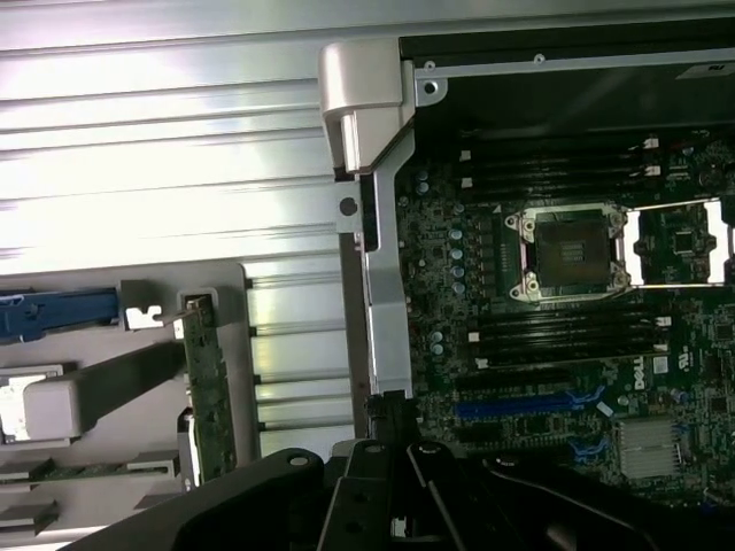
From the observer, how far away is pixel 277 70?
361 millimetres

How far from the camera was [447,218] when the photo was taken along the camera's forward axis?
350 mm

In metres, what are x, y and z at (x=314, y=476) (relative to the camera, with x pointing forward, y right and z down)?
(0.099, -0.011, 0.043)

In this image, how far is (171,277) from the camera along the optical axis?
0.365 meters

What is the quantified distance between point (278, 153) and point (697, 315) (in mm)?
359

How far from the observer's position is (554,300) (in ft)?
1.159

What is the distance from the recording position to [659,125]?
1.118ft

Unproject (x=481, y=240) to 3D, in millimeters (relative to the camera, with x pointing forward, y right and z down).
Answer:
(345, 88, -31)

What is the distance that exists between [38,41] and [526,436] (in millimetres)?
505

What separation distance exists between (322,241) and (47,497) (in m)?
0.306

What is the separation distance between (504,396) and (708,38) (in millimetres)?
256

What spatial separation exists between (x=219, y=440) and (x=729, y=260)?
1.232 ft

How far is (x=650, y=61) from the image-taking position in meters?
0.204

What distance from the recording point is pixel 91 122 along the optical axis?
0.363 metres

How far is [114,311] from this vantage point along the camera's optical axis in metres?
0.321

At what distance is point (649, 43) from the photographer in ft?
0.666

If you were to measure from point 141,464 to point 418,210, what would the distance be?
28.7 centimetres

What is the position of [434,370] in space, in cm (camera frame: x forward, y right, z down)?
(35.4, 5.3, 7.0)
